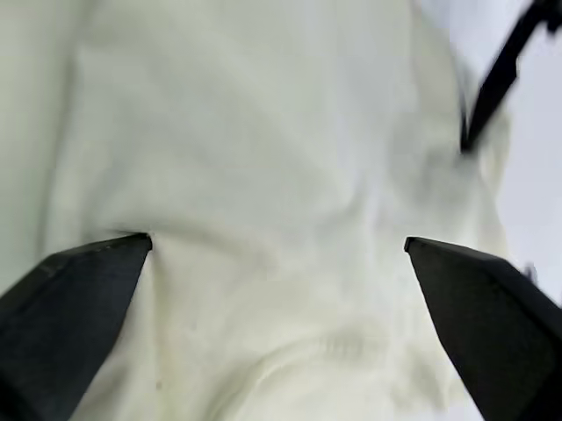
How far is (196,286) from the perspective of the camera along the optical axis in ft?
0.336

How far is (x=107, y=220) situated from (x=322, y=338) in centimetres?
11.5

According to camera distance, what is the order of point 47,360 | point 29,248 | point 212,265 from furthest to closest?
point 212,265 > point 29,248 > point 47,360

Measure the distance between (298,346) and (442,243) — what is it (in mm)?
84

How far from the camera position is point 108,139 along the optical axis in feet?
0.268

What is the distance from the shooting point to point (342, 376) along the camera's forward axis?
15.3 cm

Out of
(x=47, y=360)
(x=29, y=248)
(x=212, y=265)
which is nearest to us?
(x=47, y=360)

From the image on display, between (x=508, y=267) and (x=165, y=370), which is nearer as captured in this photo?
(x=508, y=267)

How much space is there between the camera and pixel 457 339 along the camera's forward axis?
71mm

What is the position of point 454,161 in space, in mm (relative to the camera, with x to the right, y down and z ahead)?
(134, -49, 206)

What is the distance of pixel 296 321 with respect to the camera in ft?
0.430

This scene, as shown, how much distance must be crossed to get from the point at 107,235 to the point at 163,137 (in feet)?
0.121

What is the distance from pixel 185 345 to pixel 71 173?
70 mm

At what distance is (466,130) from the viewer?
19.4cm

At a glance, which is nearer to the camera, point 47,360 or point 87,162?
point 47,360

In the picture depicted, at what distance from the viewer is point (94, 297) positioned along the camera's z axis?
6.9 cm

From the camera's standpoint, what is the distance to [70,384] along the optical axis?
0.062 metres

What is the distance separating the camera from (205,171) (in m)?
0.097

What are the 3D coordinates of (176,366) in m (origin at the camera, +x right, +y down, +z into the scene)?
(-0.039, 0.053, 0.101)

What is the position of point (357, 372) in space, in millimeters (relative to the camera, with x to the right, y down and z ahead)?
(46, 89, 160)

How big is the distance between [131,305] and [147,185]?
0.129 ft

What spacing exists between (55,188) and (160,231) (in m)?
0.031

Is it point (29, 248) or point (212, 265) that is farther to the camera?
point (212, 265)
